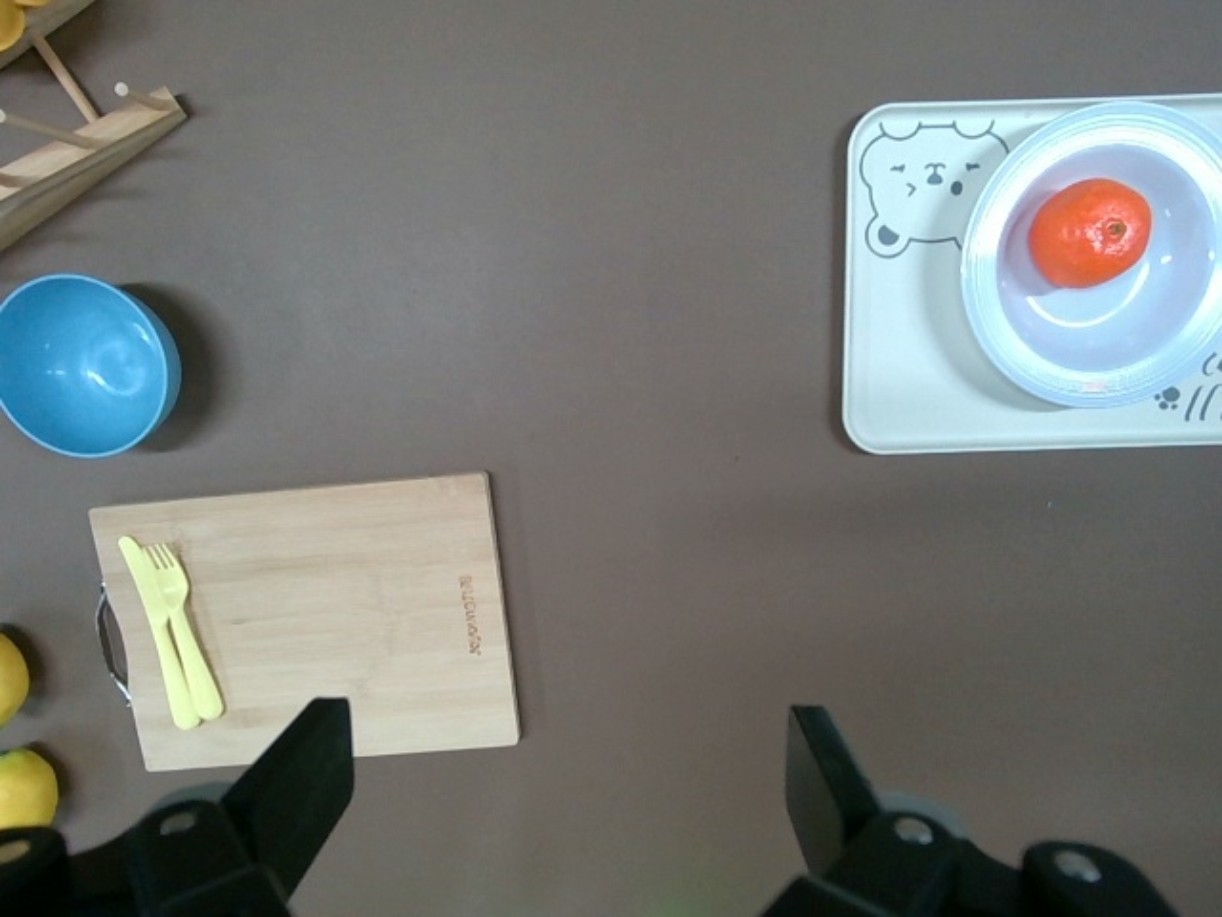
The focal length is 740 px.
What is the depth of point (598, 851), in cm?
66.9
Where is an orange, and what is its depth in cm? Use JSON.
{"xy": [1089, 234], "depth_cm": 52.5}
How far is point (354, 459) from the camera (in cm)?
60.8
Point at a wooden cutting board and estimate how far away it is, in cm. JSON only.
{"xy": [358, 591], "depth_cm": 61.4}
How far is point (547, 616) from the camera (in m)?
0.630
